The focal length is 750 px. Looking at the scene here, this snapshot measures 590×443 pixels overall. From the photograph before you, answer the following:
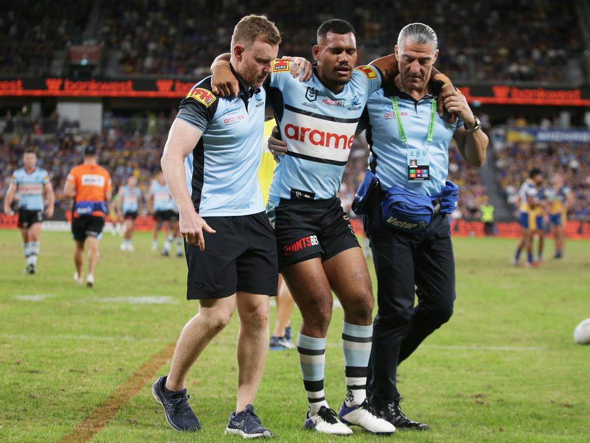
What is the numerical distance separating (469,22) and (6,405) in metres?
50.3

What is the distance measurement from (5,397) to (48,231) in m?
27.2

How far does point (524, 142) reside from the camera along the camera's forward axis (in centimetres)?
4316

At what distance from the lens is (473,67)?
153 feet

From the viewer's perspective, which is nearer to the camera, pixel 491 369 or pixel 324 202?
pixel 324 202

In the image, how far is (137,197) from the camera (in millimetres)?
23000

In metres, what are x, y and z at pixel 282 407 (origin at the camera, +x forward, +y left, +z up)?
(5.43, 0.09, -1.34)

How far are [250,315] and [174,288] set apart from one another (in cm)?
848

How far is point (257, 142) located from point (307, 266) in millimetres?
844

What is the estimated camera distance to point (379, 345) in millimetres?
5043

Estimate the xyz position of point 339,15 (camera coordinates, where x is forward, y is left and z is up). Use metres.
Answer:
(50.69, -3.00, 13.81)

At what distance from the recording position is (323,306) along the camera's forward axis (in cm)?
482

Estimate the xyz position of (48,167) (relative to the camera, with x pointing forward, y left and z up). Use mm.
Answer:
(40156, 13115, 2868)

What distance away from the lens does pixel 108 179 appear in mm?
13086

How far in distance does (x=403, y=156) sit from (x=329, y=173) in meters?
0.54

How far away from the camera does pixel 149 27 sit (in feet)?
167

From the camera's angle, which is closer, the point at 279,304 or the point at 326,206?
the point at 326,206

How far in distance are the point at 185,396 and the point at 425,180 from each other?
213cm

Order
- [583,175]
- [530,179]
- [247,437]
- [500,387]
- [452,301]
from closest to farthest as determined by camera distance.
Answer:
1. [247,437]
2. [452,301]
3. [500,387]
4. [530,179]
5. [583,175]

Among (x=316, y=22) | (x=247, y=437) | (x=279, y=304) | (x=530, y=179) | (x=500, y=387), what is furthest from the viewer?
(x=316, y=22)

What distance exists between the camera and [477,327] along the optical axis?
9766 mm

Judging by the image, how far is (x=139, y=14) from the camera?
52.0 meters

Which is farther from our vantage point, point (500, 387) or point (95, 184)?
point (95, 184)
